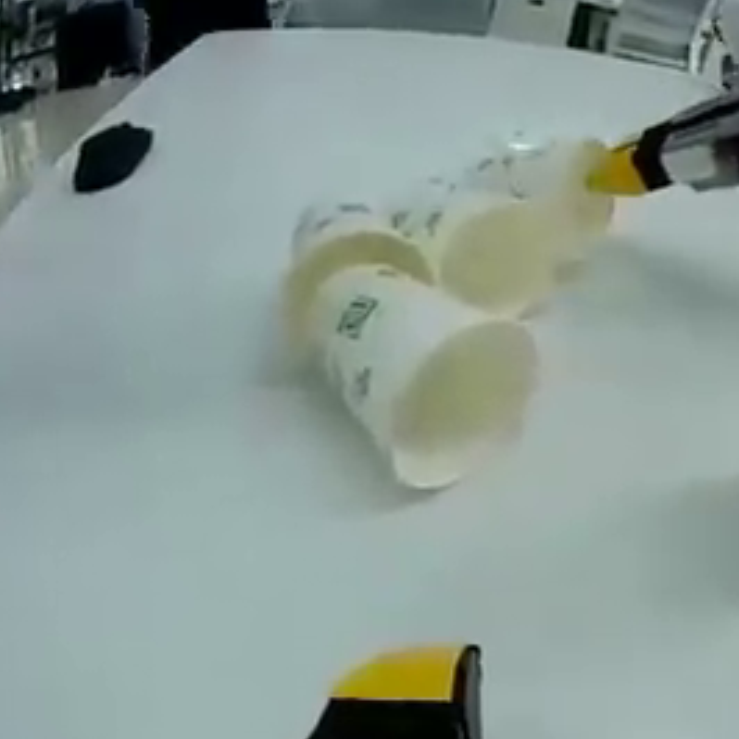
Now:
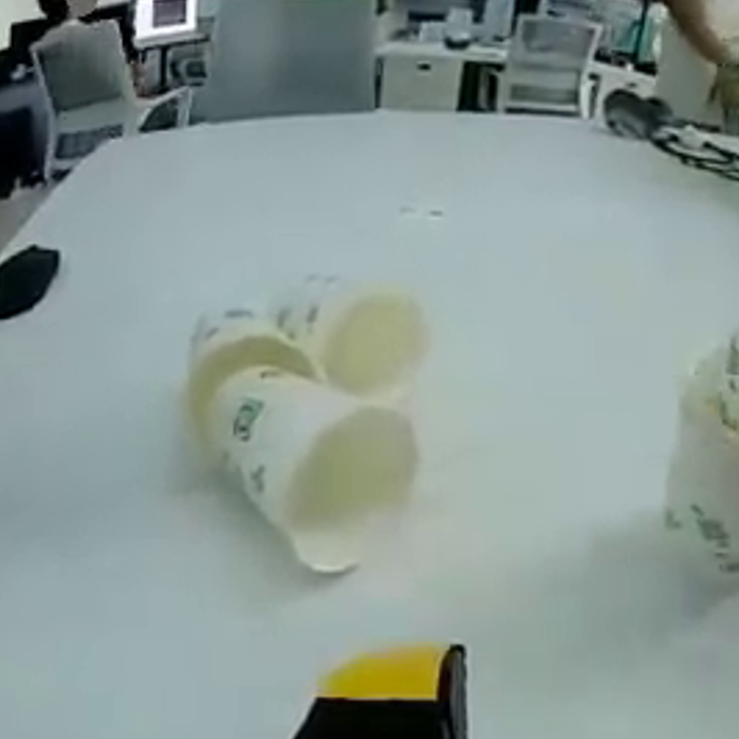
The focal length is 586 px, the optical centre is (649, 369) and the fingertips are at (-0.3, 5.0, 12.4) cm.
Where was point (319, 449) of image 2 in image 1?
[435, 359]
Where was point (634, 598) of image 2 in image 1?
[737, 556]
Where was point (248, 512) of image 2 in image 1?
[340, 414]
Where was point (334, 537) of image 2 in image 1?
[438, 453]
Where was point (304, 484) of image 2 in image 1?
[413, 394]
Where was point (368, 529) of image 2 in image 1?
[474, 448]
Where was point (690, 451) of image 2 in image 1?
out of view
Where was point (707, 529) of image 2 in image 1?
out of view
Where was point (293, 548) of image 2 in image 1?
[389, 460]
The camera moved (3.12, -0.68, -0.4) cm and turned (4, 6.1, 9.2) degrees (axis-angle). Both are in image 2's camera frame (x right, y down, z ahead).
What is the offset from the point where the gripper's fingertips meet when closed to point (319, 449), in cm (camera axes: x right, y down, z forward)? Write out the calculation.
Match in image 1: (435, 359)
Lens distortion: too large to triangulate
Depth ≈ 18.9 cm
Right of the camera ≈ -12.1 cm
Down from the camera ≈ 2.9 cm
From the fingertips = (right, down, depth) - fingertips = (-12.1, 2.9, 18.9) - (-0.3, 5.0, 12.4) = (-11.8, -2.1, 6.5) cm
Would the fingertips close on that exact spot? no
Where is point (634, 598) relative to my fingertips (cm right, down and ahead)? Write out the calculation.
Match in image 1: (737, 556)
Lens distortion: too large to triangulate
Depth ≈ 24.3 cm
Right of the camera ≈ -0.6 cm
Down from the camera ≈ 10.0 cm
From the fingertips = (right, down, depth) - fingertips = (-0.6, 10.0, 24.3) - (-0.3, 5.0, 12.4) = (-0.3, 5.0, 11.9) cm
Would the fingertips close on that exact spot? no
